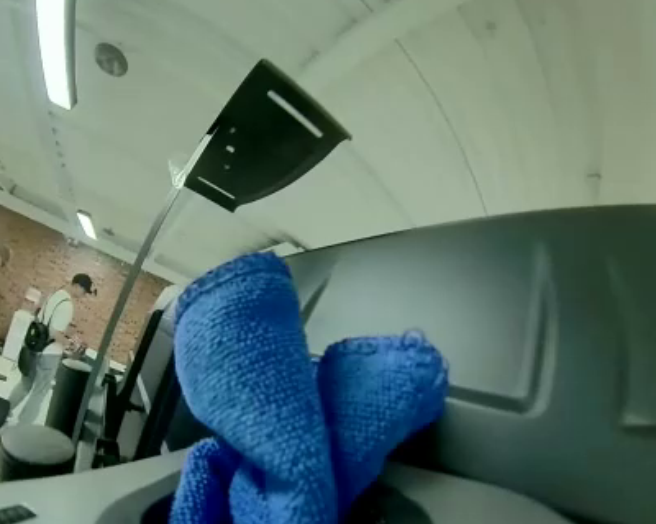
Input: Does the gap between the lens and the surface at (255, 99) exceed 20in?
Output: no
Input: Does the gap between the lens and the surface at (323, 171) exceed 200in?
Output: no
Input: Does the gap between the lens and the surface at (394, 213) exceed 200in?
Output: no
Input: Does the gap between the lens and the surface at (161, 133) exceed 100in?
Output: no
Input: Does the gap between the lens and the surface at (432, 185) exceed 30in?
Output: yes
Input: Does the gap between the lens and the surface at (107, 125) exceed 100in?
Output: no
